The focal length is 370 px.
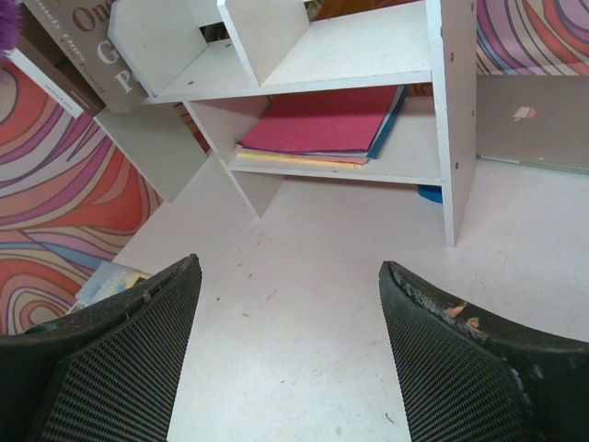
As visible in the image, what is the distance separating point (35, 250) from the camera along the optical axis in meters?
0.659

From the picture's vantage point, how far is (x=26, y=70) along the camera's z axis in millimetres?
501

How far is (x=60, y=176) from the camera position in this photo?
2.205 ft

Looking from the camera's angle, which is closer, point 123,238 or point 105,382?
point 105,382

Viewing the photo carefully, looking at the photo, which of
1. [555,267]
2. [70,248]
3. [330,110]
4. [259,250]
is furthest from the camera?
[70,248]

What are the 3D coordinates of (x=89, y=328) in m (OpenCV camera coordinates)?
(-0.043, 0.022, 0.076)

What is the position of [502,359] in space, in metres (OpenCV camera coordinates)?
(0.036, 0.024, 0.063)

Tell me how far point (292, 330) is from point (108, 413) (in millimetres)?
410

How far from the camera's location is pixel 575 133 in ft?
1.642

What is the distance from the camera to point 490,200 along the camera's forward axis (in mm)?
493

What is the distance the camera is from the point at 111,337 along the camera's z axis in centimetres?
7.8

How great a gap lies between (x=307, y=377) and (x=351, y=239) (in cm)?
20.3

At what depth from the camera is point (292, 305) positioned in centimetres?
49.9

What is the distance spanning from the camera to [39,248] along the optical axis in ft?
2.179

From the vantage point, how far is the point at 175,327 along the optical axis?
119 millimetres

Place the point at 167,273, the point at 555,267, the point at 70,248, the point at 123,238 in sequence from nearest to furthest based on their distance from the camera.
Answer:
the point at 167,273 → the point at 555,267 → the point at 70,248 → the point at 123,238

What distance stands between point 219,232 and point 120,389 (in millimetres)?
579

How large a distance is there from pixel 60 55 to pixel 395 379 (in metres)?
0.573

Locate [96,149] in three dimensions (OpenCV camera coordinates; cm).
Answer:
(-39.0, -14.9, 71.5)

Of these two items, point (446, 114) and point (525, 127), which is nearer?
point (446, 114)

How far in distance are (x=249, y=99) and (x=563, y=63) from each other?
1.734 feet

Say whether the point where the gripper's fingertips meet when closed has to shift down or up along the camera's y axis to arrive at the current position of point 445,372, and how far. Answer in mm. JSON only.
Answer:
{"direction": "down", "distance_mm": 18}

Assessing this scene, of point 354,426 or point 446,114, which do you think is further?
point 354,426

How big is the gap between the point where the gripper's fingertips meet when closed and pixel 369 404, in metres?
0.301

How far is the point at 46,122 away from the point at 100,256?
278 millimetres

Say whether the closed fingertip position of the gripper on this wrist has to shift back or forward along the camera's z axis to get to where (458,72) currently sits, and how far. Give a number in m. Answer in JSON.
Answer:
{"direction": "forward", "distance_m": 0.196}

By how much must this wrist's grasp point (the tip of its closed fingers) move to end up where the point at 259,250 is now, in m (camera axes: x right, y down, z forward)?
(-0.052, 0.025, 0.439)
